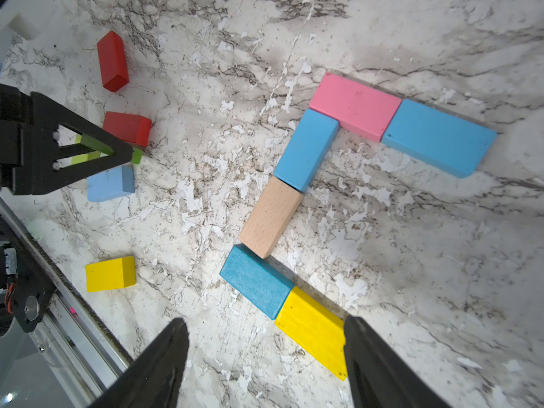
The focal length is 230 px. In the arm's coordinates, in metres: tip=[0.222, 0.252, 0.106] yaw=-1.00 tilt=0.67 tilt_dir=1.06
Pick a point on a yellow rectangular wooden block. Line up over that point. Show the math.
Yellow rectangular wooden block: pixel (305, 320)
Spot straight below the gripper: (304, 283)
Error right in the picture ≈ 0.003 m
Error up in the picture ≈ -0.022 m
Picture right, in the arm's axes = (cos(yaw), sin(yaw)) = (cos(-1.00), sin(-1.00)) = (0.540, -0.841)
Picture up, in the arm's axes = (-sin(yaw), cos(yaw)) = (0.841, 0.540)
Move = error right × picture right + error up × picture up = 0.003 × (0.540, -0.841) + (-0.022) × (0.841, 0.540) = (-0.017, -0.014) m
Target = tip + move = (0.222, 0.252) + (-0.017, -0.014) = (0.205, 0.238) m
Distance to move = √((-0.017)² + (-0.014)²) = 0.022 m
Lined up before the move (within 0.02 m)? 0.022 ≥ 0.02, so no
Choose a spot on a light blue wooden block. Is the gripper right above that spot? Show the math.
Light blue wooden block: pixel (434, 136)
Spot straight below the gripper: (304, 283)
Error right in the picture ≈ 0.091 m
Error up in the picture ≈ 0.099 m
Picture right, in the arm's axes = (cos(yaw), sin(yaw)) = (cos(-1.00), sin(-1.00)) = (0.540, -0.841)
Picture up, in the arm's axes = (-sin(yaw), cos(yaw)) = (0.841, 0.540)
Move = error right × picture right + error up × picture up = 0.091 × (0.540, -0.841) + 0.099 × (0.841, 0.540) = (0.132, -0.023) m
Target = tip + move = (0.222, 0.252) + (0.132, -0.023) = (0.354, 0.229) m
Distance to move = √(0.132² + (-0.023)²) = 0.134 m
Lined up (within 0.02 m)? 0.134 ≥ 0.02, so no
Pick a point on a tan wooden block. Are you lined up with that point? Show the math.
Tan wooden block: pixel (280, 199)
Spot straight below the gripper: (304, 283)
Error right in the picture ≈ -0.016 m
Error up in the picture ≈ 0.064 m
Picture right, in the arm's axes = (cos(yaw), sin(yaw)) = (cos(-1.00), sin(-1.00)) = (0.540, -0.841)
Picture up, in the arm's axes = (-sin(yaw), cos(yaw)) = (0.841, 0.540)
Move = error right × picture right + error up × picture up = -0.016 × (0.540, -0.841) + 0.064 × (0.841, 0.540) = (0.045, 0.048) m
Target = tip + move = (0.222, 0.252) + (0.045, 0.048) = (0.267, 0.300) m
Distance to move = √(0.045² + 0.048²) = 0.066 m
Lined up (within 0.02 m)? 0.066 ≥ 0.02, so no
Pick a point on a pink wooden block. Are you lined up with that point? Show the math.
Pink wooden block: pixel (362, 108)
Spot straight below the gripper: (304, 283)
Error right in the picture ≈ 0.048 m
Error up in the picture ≈ 0.124 m
Picture right, in the arm's axes = (cos(yaw), sin(yaw)) = (cos(-1.00), sin(-1.00)) = (0.540, -0.841)
Picture up, in the arm's axes = (-sin(yaw), cos(yaw)) = (0.841, 0.540)
Move = error right × picture right + error up × picture up = 0.048 × (0.540, -0.841) + 0.124 × (0.841, 0.540) = (0.130, 0.027) m
Target = tip + move = (0.222, 0.252) + (0.130, 0.027) = (0.352, 0.279) m
Distance to move = √(0.130² + 0.027²) = 0.133 m
Lined up (within 0.02 m)? 0.133 ≥ 0.02, so no
